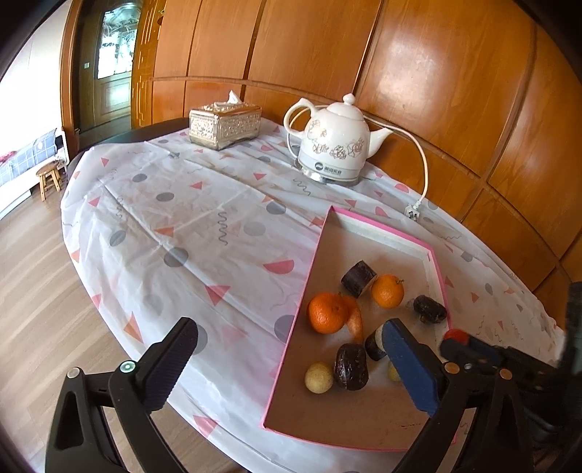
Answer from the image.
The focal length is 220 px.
Question: Which object has the greater depth, point <120, 206> or point <120, 320>?
Answer: point <120, 206>

Question: Is point <253, 349> farther from the camera than point <130, 230>? Reply YES or NO.
Answer: NO

Question: Pick the farther one: point <390, 430> or point <128, 306>.
Answer: point <128, 306>

